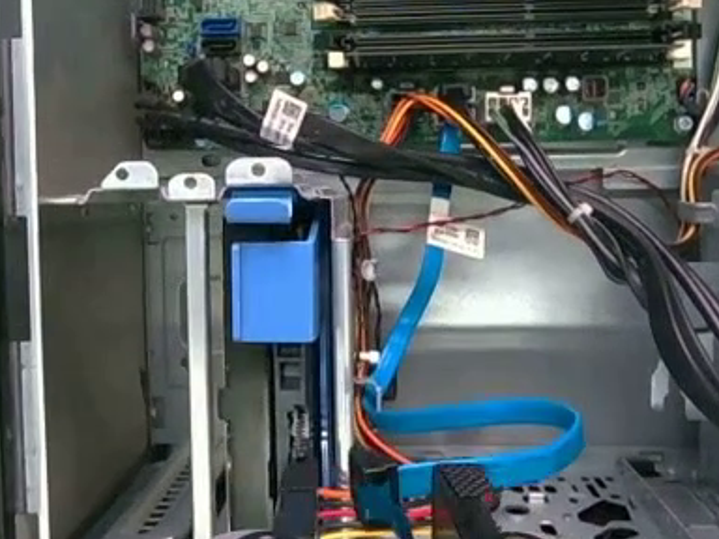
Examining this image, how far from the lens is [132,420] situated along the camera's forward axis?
1.052 ft

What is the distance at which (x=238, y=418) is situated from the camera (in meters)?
0.203

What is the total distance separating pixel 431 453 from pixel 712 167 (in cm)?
17.2

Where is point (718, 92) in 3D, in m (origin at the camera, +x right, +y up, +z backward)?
(0.152, 0.075, -0.314)

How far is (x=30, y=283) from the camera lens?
7.32 inches

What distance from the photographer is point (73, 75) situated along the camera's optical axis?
0.243 m

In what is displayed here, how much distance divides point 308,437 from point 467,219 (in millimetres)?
122

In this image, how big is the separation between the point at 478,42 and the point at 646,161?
0.307ft

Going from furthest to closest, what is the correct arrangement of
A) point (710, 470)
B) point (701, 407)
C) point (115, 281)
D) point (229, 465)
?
1. point (710, 470)
2. point (115, 281)
3. point (701, 407)
4. point (229, 465)

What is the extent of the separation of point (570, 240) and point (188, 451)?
19.7cm

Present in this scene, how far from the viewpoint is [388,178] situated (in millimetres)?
275

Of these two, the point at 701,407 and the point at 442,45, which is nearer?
the point at 701,407

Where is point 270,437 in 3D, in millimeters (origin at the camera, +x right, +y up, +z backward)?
(-24, -45, -204)

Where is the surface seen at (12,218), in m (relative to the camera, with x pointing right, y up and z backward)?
(-0.088, 0.013, -0.183)

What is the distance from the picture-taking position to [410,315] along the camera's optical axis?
284 millimetres

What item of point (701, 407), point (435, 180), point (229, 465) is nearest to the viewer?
point (229, 465)

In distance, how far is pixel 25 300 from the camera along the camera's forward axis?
18.6 centimetres

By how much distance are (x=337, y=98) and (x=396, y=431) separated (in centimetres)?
14.9

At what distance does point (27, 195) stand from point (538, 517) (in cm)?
23.1

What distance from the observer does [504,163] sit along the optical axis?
0.900ft

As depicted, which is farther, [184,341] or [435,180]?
[184,341]

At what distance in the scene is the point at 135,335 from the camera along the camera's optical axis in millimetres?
333

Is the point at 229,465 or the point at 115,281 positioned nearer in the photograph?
the point at 229,465
